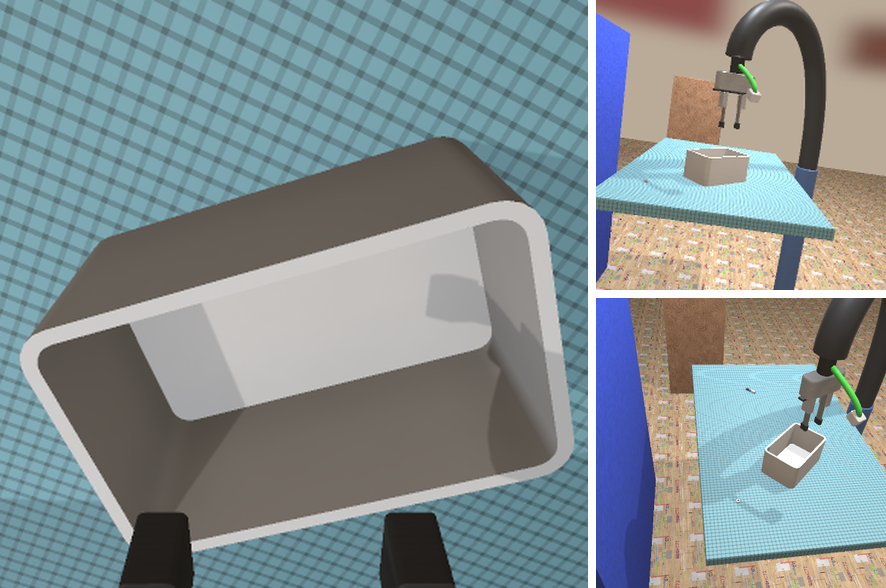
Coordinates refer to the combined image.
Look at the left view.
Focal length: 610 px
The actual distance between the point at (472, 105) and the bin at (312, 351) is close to 134 mm.
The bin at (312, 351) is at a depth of 304 mm.
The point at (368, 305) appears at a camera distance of 292 mm.
